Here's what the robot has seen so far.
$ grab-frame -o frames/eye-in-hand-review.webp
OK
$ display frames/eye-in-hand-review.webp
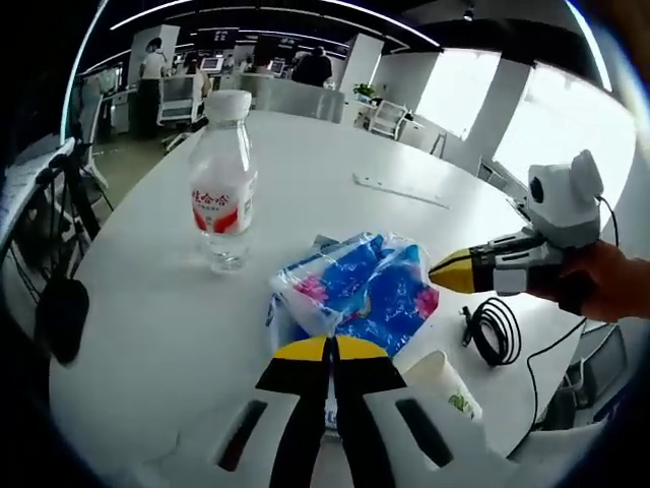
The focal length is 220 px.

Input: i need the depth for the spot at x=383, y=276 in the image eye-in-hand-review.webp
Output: roughly 179 mm
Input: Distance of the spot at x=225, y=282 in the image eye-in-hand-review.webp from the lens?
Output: roughly 205 mm
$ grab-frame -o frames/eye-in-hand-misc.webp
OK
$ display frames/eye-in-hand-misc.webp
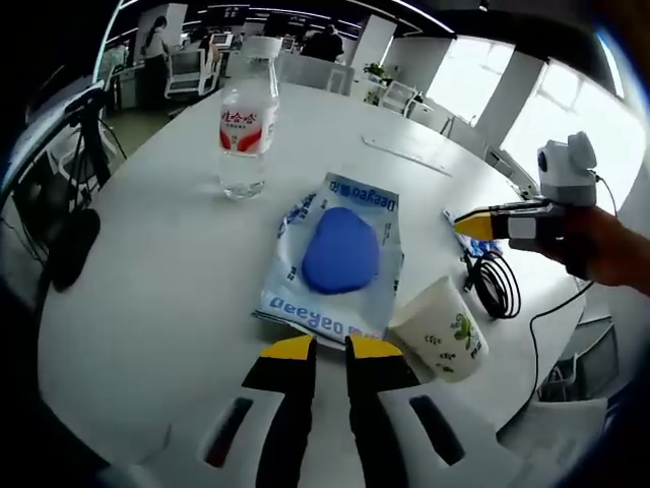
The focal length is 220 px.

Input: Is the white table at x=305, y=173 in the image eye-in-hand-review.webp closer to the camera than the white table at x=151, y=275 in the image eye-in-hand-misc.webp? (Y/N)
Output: N
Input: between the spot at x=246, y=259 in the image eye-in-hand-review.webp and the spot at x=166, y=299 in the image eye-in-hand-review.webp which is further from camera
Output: the spot at x=246, y=259 in the image eye-in-hand-review.webp
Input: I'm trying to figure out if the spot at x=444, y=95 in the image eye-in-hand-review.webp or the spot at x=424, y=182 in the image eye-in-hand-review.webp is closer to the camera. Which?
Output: the spot at x=424, y=182 in the image eye-in-hand-review.webp
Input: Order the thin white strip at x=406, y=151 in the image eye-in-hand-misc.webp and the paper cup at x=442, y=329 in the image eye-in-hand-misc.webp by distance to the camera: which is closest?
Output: the paper cup
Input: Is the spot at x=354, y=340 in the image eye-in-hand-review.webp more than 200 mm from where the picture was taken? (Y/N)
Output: N
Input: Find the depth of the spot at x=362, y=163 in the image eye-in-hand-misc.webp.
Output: roughly 376 mm
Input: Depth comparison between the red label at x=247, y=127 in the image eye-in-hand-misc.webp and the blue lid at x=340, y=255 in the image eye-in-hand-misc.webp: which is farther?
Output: the blue lid
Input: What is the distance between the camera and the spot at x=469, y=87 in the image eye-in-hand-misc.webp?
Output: roughly 2360 mm
